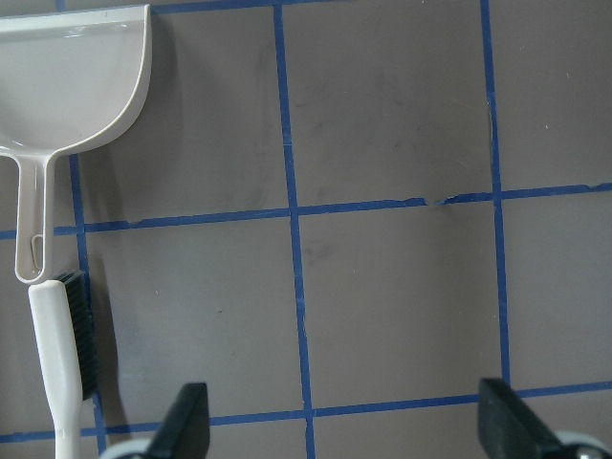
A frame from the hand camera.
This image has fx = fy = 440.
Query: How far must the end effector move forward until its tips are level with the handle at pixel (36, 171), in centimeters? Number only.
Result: 30.2
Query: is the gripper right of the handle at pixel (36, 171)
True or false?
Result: true
